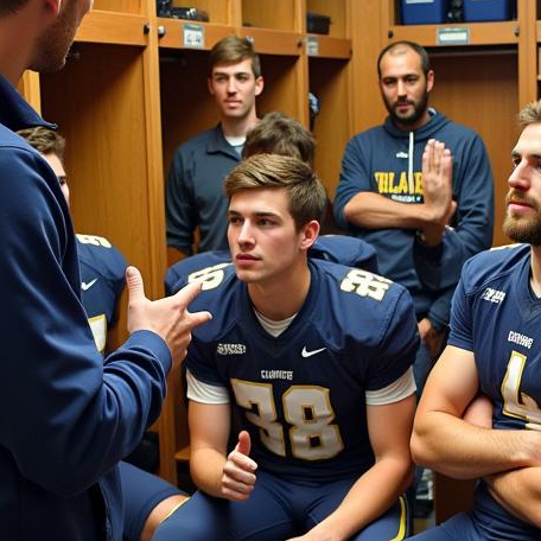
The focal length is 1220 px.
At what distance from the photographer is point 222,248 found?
4045 millimetres

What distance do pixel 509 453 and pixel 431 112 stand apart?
2.54 metres

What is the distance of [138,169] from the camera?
3.86 m

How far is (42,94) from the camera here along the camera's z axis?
3.95 meters

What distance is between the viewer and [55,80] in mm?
3978

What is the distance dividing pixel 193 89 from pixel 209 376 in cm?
197

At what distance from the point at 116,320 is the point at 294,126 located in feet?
2.70

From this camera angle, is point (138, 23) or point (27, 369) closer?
point (27, 369)

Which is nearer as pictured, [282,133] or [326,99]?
[282,133]

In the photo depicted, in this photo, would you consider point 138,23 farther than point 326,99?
No

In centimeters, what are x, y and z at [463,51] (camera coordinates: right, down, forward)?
(92, -104, 586)

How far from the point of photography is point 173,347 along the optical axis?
5.20ft

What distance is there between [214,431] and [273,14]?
2.72 meters

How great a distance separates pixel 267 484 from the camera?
9.26 feet

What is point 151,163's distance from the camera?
384 cm

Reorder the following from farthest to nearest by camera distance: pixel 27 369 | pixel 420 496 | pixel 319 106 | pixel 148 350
1. pixel 319 106
2. pixel 420 496
3. pixel 148 350
4. pixel 27 369

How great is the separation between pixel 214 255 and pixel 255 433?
2.72 ft

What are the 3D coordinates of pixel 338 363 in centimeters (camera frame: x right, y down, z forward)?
(15, 21, 273)

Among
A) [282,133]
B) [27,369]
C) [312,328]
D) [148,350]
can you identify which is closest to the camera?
[27,369]

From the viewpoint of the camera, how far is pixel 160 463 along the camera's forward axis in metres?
3.76

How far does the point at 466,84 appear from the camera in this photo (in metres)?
6.01

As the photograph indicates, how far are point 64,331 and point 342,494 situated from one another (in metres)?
1.55

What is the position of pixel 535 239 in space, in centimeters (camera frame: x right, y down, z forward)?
(52, -6, 239)
